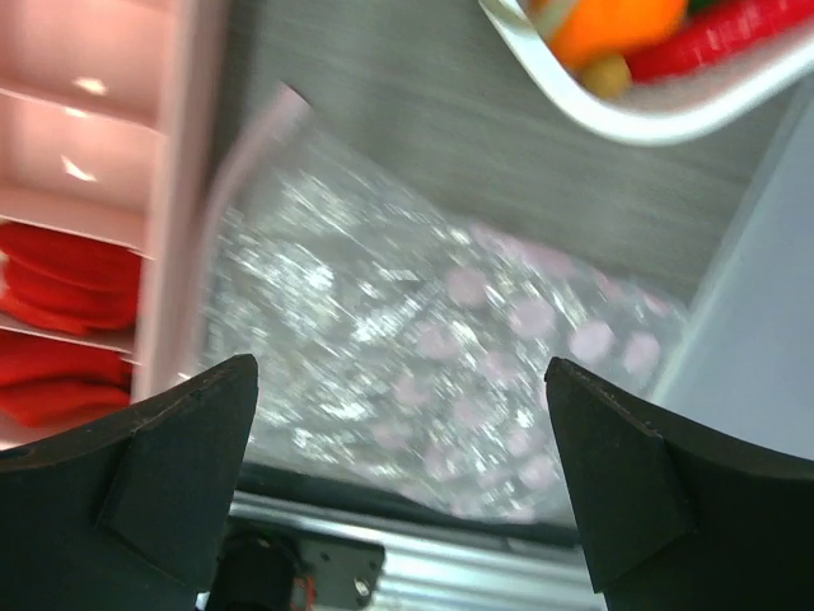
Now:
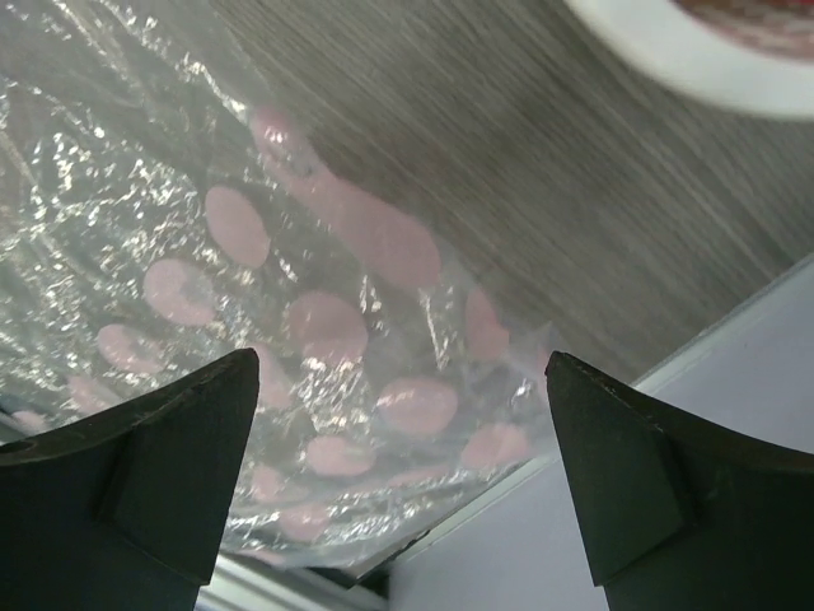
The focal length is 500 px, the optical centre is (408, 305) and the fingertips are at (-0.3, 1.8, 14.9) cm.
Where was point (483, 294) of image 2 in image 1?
[599, 271]
